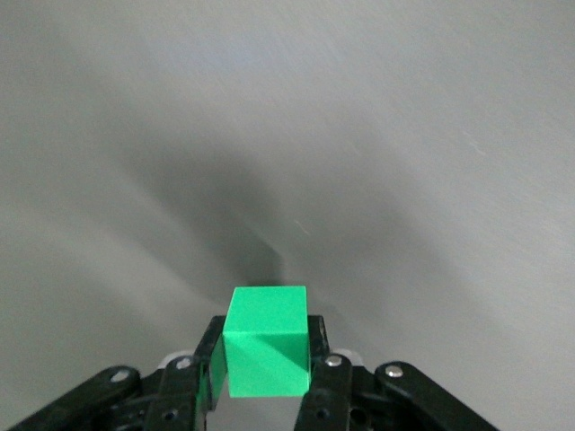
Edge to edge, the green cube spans 3.4 centimetres.
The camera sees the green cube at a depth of 14.1 centimetres.
